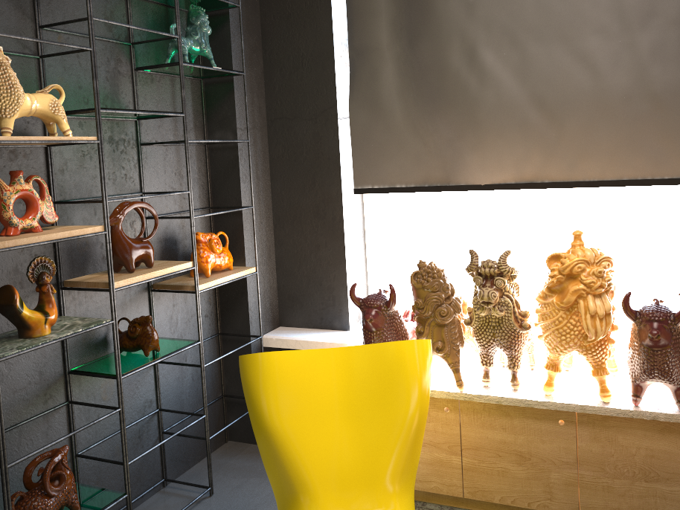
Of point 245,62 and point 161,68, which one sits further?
point 245,62

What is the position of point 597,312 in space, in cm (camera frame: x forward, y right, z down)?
(236, 92, 21)

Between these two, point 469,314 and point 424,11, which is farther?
point 424,11

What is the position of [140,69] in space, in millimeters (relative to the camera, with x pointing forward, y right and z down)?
(2914, -897, -832)

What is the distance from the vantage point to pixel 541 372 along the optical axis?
2858 millimetres

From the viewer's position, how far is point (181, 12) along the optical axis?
3.21m

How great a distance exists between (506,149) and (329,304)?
1.27 metres

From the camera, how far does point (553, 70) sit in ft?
9.61

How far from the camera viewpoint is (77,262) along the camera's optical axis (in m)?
2.69

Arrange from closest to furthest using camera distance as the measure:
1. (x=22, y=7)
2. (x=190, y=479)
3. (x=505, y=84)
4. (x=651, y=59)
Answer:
(x=22, y=7), (x=651, y=59), (x=505, y=84), (x=190, y=479)

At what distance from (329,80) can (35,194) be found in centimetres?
165

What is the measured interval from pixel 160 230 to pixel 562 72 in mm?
2003

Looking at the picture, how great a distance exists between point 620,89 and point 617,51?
17cm

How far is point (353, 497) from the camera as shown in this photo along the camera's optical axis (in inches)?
83.4

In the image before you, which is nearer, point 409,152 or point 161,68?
point 161,68

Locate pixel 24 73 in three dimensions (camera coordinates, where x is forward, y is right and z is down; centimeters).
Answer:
(242, -117, -68)

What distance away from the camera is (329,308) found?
3.63m

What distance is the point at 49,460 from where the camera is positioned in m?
2.38

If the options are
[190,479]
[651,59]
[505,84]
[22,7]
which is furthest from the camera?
[190,479]

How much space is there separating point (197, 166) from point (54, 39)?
0.99m

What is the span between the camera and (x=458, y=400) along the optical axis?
2.74 m

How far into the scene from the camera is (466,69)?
308cm

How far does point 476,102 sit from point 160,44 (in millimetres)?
1533
